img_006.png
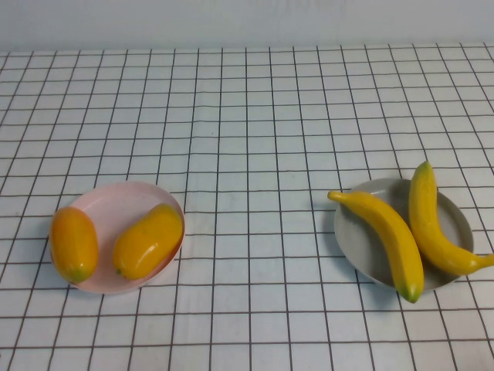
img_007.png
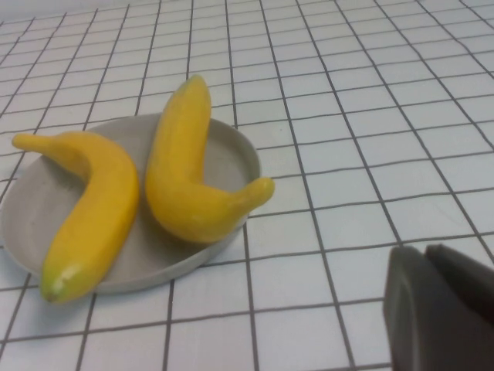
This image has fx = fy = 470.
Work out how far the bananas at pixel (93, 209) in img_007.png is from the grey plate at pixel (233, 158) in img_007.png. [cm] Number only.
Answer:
13.8
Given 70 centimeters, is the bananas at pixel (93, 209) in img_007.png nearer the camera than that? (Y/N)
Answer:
Y.
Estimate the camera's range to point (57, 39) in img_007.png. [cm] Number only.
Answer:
65.0
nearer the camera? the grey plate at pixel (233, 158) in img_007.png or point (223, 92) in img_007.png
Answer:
grey plate at pixel (233, 158) in img_007.png
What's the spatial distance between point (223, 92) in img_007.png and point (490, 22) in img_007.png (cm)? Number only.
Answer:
33.1
